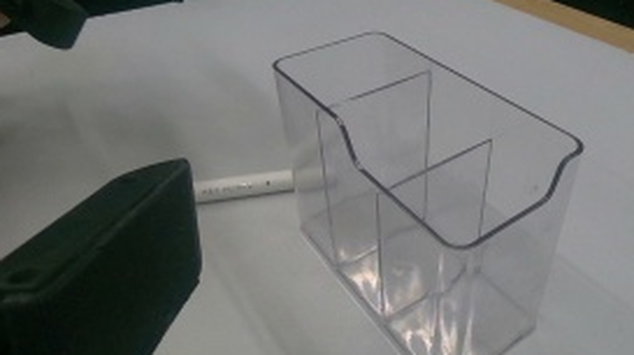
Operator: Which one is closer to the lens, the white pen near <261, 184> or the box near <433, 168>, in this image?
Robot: box
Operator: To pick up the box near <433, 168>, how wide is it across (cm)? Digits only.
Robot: 15.0
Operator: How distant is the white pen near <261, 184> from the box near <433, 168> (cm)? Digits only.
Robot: 14.0
